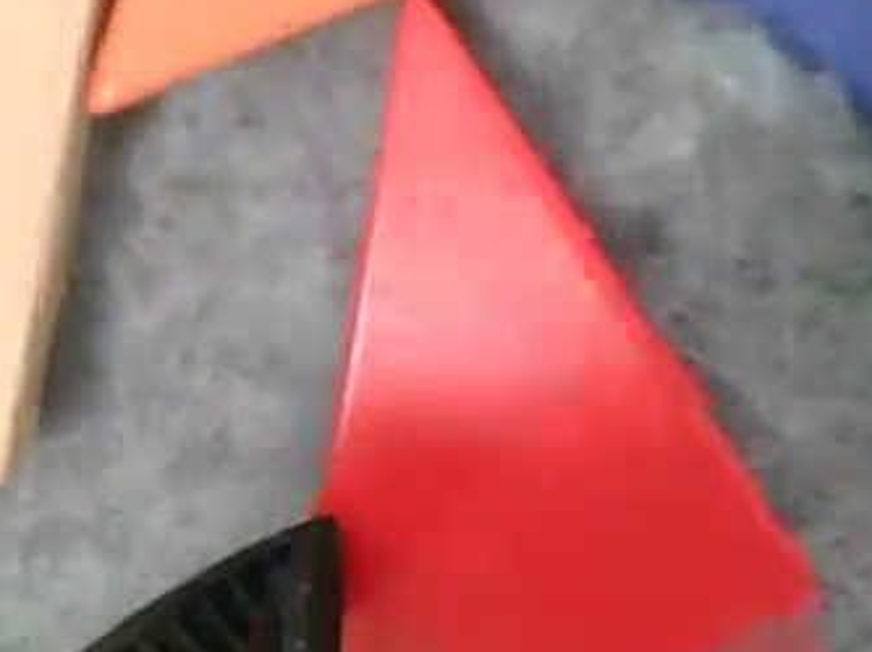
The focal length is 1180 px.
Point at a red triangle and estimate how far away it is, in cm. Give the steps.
Position in the image: (564, 545)
Endpoints: (337, 428), (763, 500)
Size in pixels = √((763 − 337)² + (500 − 428)²) = 432 px
Real size ≈ 4.3 cm
Distance = focal length × real size / size in pixels = 1180 × 4.3 / 432 = 11.7 cm
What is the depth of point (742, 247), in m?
0.114
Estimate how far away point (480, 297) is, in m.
0.111
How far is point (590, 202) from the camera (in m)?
0.112
